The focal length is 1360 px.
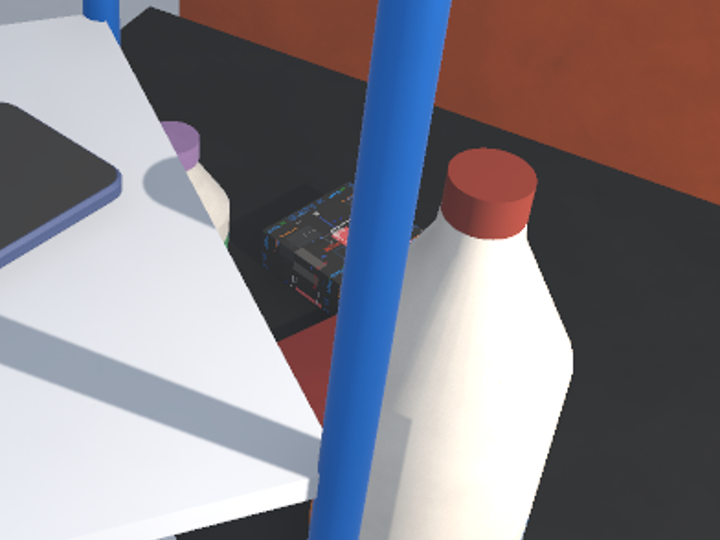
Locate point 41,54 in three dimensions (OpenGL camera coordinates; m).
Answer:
(-0.140, 0.095, -0.594)

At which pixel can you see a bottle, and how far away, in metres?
(450, 467), 0.488 metres

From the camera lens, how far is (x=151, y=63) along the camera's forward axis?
1.05m

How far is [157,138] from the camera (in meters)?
0.56

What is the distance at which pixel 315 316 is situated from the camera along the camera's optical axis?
0.85 m

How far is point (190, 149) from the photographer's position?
71.9cm

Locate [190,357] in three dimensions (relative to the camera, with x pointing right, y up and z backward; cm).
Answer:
(-5.8, -3.0, -46.3)

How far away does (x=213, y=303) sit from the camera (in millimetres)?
484

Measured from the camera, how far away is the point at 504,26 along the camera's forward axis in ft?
3.48

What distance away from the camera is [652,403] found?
828mm

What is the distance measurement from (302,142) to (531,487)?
514 millimetres

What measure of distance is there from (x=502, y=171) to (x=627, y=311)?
0.45 meters

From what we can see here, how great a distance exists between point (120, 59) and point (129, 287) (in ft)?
0.49

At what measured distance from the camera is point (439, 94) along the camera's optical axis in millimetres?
1122
